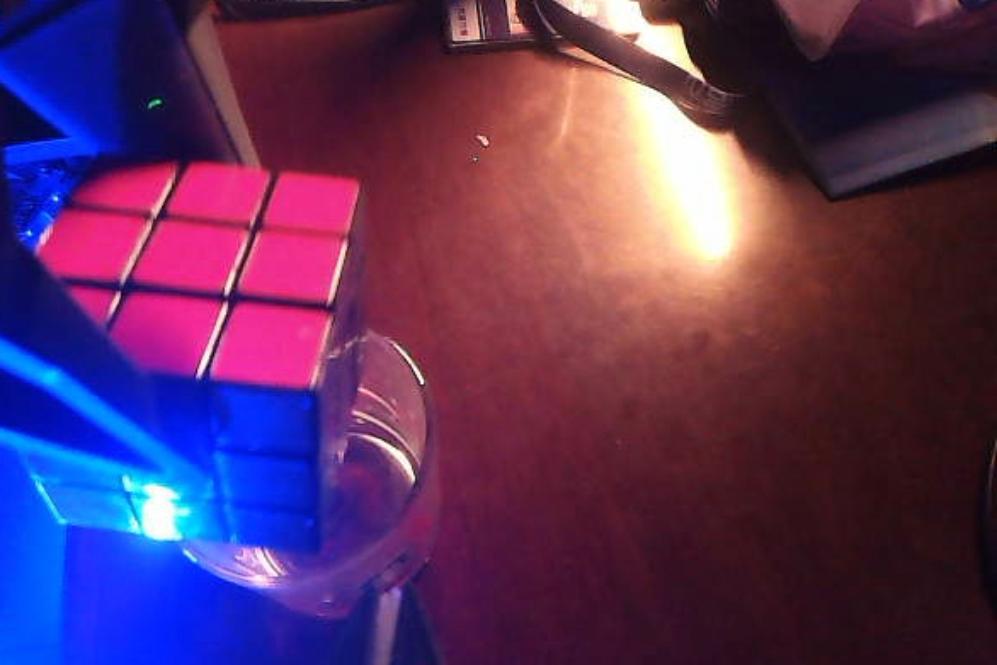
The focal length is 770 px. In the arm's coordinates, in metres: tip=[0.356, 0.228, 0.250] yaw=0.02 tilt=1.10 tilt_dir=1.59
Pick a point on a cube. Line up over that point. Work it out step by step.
Cube: at (215, 301)
Where the gripper would land: below the picture
Error right in the picture ≈ -0.037 m
Error up in the picture ≈ 0.055 m
Picture right, in the arm's axes = (cos(yaw), sin(yaw)) = (cos(0.02), sin(0.02)) = (1.000, 0.020)
Picture up, in the arm's axes = (-sin(yaw), cos(yaw)) = (-0.020, 1.000)
Move = error right × picture right + error up × picture up = -0.037 × (1.000, 0.020) + 0.055 × (-0.020, 1.000) = (-0.038, 0.054) m
Target = tip + move = (0.356, 0.228) + (-0.038, 0.054) = (0.318, 0.282) m
Distance to move = √((-0.038)² + 0.054²) = 0.066 m
Already lined up (within 0.02 m)? 0.066 ≥ 0.02, so no
